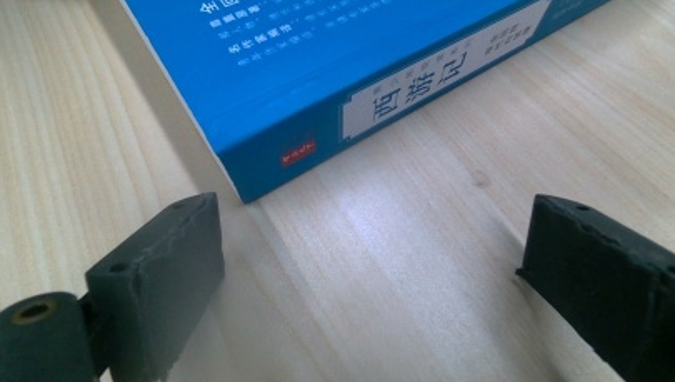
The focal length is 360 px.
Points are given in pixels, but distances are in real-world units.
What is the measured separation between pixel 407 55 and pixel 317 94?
0.028 meters

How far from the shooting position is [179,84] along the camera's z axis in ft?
0.301

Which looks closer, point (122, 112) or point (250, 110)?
point (250, 110)

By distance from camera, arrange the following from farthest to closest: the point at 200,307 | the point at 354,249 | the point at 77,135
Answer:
the point at 77,135 → the point at 354,249 → the point at 200,307

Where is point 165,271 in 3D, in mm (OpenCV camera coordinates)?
(-31, 15, 66)

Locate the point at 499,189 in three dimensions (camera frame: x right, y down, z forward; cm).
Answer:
(5.1, -0.1, 11.3)

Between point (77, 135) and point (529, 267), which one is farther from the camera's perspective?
point (77, 135)

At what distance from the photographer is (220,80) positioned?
9.3 cm

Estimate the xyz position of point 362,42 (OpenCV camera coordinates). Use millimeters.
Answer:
(7, -41, 101)

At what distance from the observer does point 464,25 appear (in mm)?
105

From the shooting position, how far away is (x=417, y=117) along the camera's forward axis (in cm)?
12.7

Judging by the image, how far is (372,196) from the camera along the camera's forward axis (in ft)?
0.371

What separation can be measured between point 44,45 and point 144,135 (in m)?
0.070

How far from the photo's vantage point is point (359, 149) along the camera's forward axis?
0.121 metres

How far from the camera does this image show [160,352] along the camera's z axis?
0.065 m

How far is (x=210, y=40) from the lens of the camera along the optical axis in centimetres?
9.8

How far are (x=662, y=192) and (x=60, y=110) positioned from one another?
8.07 inches

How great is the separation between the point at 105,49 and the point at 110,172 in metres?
0.062

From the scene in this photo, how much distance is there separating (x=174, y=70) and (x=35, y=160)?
0.068 metres

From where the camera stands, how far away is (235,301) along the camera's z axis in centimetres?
9.9

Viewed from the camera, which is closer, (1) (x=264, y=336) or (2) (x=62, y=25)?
(1) (x=264, y=336)

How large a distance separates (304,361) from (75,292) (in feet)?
0.217

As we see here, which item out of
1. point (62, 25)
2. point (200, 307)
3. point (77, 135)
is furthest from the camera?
point (62, 25)
